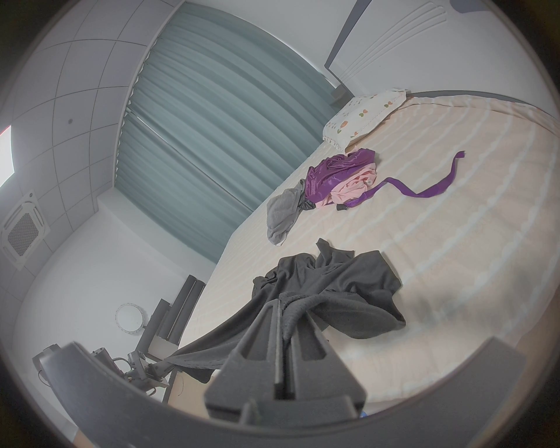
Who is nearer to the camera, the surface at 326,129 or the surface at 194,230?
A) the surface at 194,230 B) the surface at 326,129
B
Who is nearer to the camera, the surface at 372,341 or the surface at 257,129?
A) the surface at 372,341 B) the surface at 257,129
A
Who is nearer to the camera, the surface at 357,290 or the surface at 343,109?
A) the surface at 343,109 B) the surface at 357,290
B
